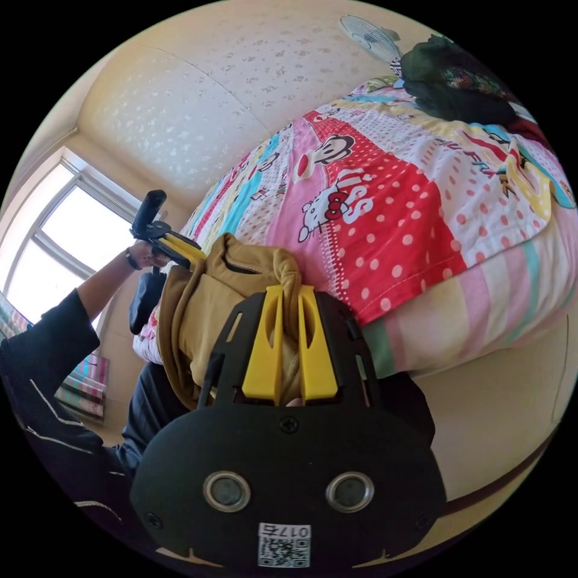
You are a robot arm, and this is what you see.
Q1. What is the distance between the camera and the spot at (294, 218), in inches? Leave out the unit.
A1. 9

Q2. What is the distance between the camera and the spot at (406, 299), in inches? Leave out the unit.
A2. 3

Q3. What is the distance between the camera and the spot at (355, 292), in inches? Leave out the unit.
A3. 5

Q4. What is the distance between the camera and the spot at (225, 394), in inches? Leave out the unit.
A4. 2

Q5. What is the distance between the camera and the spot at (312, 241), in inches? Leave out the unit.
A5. 7

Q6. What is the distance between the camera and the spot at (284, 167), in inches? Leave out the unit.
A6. 16

